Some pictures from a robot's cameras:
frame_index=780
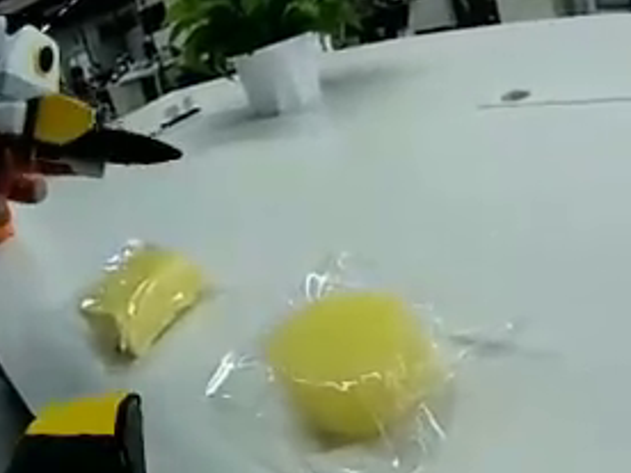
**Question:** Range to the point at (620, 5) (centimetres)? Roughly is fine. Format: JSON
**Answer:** {"estimate_cm": 235}

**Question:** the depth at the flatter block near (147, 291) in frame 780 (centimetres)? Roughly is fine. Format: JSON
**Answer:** {"estimate_cm": 36}

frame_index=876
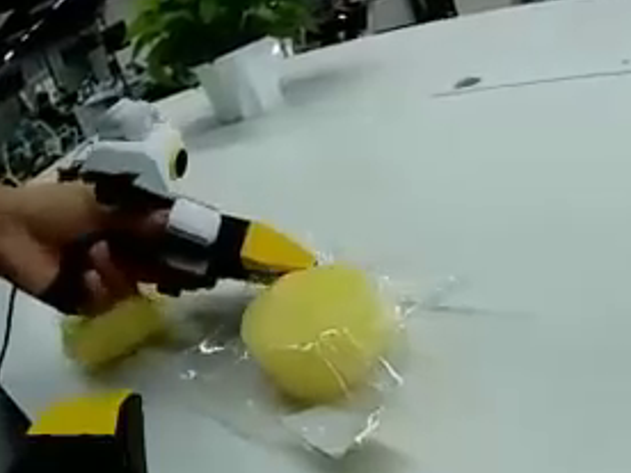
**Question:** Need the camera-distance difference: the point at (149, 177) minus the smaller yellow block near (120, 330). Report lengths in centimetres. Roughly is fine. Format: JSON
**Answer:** {"estimate_cm": -5}

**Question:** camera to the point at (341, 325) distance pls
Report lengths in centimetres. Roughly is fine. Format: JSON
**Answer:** {"estimate_cm": 24}

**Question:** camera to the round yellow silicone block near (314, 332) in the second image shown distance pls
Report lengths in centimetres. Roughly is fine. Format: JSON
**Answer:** {"estimate_cm": 24}

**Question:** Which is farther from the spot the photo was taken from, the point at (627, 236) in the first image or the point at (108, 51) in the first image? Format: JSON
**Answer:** {"estimate": "point at (108, 51) in the first image"}

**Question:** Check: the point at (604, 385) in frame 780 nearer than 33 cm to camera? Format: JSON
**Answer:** {"estimate": true}

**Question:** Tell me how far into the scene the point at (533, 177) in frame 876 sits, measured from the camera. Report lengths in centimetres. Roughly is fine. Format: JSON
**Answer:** {"estimate_cm": 35}

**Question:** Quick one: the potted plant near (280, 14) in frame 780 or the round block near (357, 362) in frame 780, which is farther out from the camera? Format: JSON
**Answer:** {"estimate": "potted plant"}

